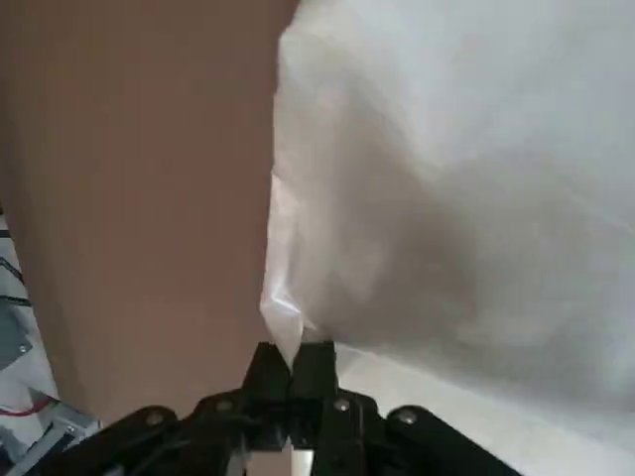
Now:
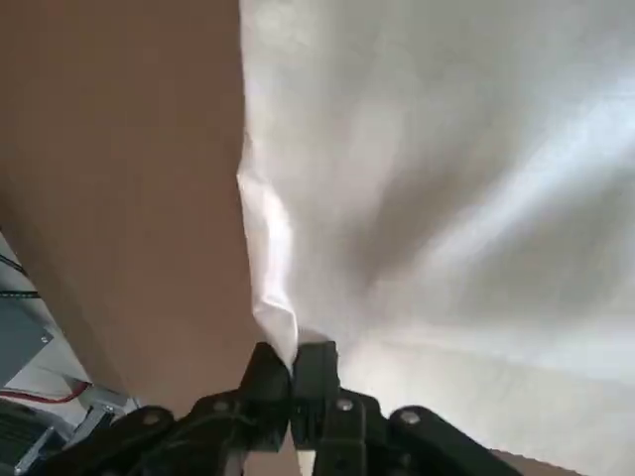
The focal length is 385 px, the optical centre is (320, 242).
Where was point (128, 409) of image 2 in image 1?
[91, 431]
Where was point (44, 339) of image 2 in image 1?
[22, 348]
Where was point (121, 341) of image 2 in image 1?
[101, 361]
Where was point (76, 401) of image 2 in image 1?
[35, 417]
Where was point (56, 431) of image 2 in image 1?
[5, 449]
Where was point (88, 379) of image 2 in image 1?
[55, 394]
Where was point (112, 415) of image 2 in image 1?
[72, 437]
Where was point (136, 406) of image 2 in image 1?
[99, 428]
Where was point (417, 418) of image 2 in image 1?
on the gripper
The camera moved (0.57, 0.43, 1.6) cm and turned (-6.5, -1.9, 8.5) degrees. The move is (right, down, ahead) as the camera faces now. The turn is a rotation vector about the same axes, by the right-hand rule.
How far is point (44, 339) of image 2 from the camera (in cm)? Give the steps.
Same point in image 1: (22, 348)
Lens distortion: small
Without the rotation = (22, 348) rotated by (6.5, 1.9, -8.5) degrees = (65, 340)
Parallax in x = 65 - 44 = 21 px
Pixels from centre = 65 - 320 = -255 px
Depth = (focal length · move right - pixels from centre · move ahead) / parallax = (385 · 0.57 - (-255) · 1.6) / 21 = (219.45 - (-408)) / 21 = 627.45 / 21 = 29.9 cm
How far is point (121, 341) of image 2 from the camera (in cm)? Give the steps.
Same point in image 1: (101, 361)
Lens distortion: small
Without the rotation = (101, 361) rotated by (6.5, 1.9, -8.5) degrees = (140, 341)
Parallax in x = 140 - 121 = 19 px
Pixels from centre = 140 - 320 = -180 px
Depth = (focal length · move right - pixels from centre · move ahead) / parallax = (385 · 0.57 - (-180) · 1.6) / 19 = (219.45 - (-288)) / 19 = 507.45 / 19 = 26.7 cm
